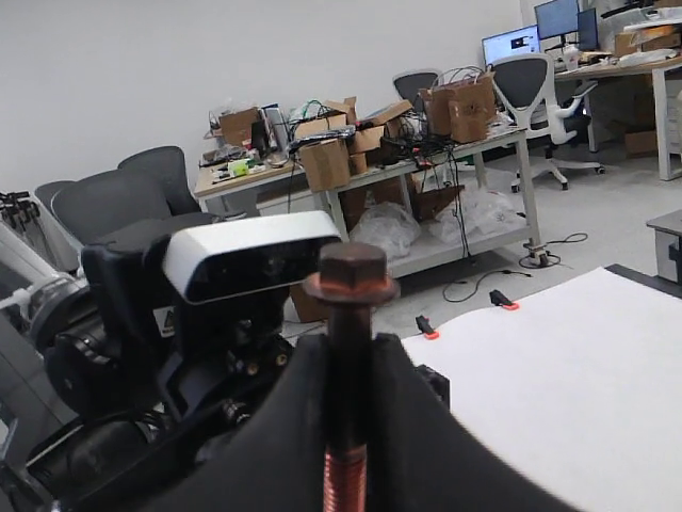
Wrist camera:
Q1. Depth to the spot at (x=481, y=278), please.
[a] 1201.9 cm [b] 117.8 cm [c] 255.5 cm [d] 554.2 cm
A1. [c] 255.5 cm

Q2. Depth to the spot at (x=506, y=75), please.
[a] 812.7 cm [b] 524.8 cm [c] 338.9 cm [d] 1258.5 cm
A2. [c] 338.9 cm

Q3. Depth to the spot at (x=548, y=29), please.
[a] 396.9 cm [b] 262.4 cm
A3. [a] 396.9 cm

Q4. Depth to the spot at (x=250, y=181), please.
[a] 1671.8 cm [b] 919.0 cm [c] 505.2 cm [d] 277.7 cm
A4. [d] 277.7 cm

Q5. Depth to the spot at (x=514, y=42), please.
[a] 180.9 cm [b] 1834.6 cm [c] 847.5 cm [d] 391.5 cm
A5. [d] 391.5 cm

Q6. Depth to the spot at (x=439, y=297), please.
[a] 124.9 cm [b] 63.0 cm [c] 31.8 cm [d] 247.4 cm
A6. [d] 247.4 cm

